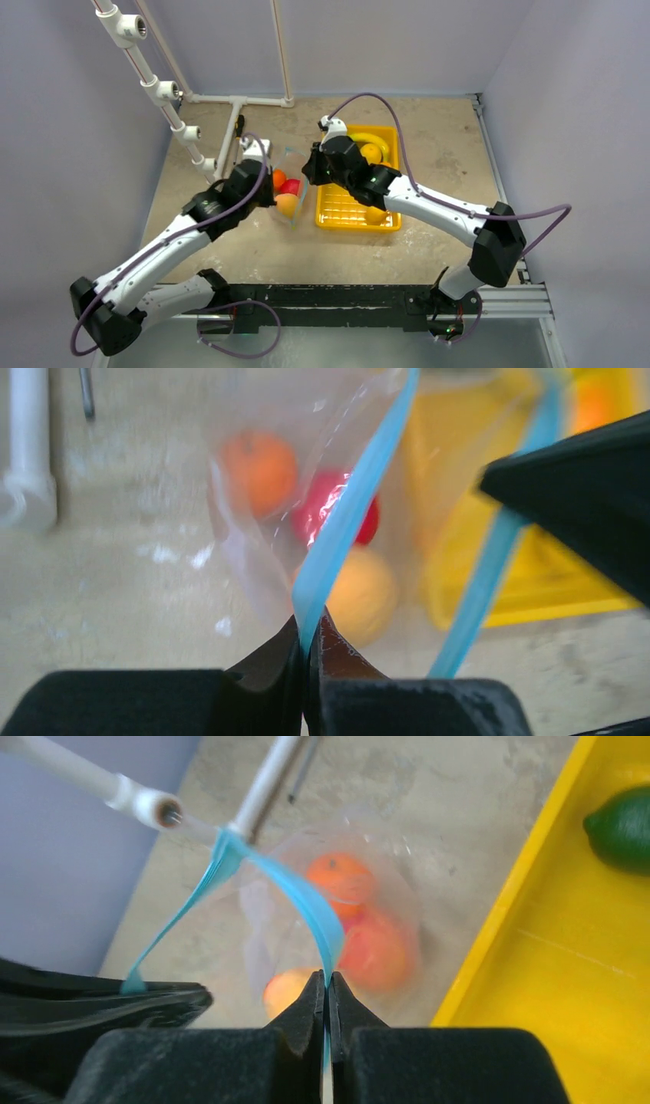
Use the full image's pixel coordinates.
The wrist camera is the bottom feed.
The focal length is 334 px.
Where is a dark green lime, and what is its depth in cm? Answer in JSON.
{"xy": [625, 828], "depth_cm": 23.8}
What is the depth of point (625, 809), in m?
0.239
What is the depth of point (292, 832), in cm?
43.5
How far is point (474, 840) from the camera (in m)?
0.333
